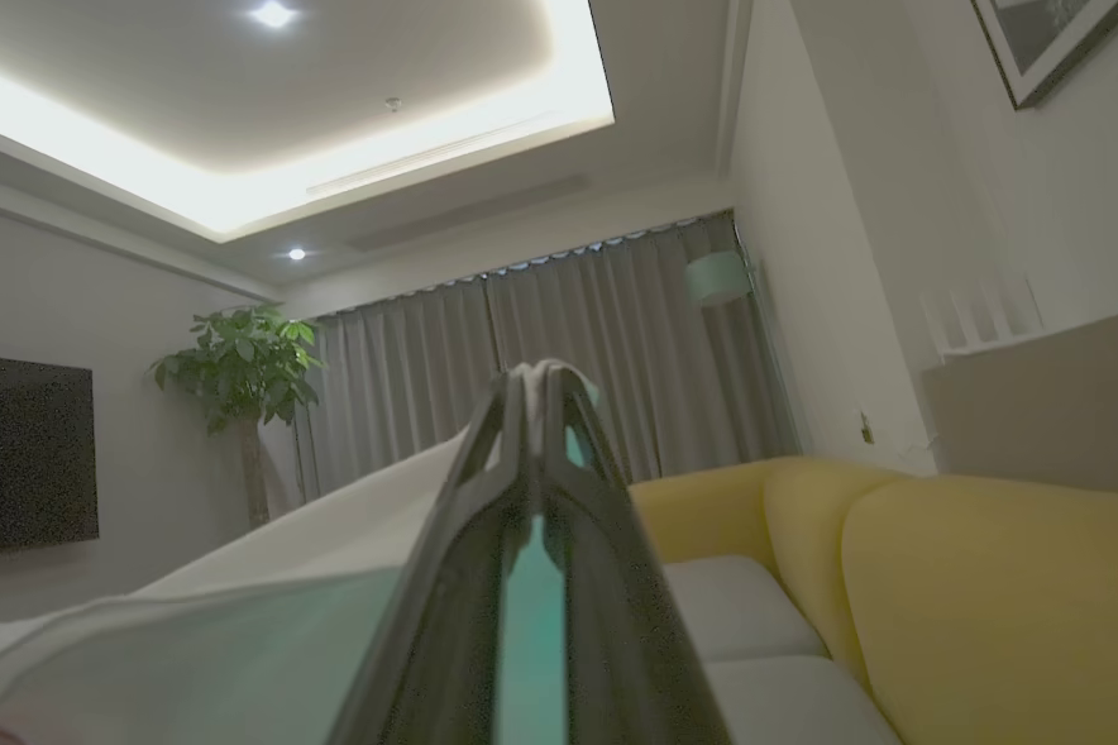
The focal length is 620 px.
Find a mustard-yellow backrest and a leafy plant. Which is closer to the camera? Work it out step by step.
Mustard-yellow backrest: pixel (1081, 616), depth ~ 49.6 cm
Leafy plant: pixel (244, 367), depth ~ 315.7 cm
Depths: 49.6 < 315.7
Answer: mustard-yellow backrest
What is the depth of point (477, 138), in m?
3.136
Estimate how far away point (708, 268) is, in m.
2.988
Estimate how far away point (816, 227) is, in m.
2.001
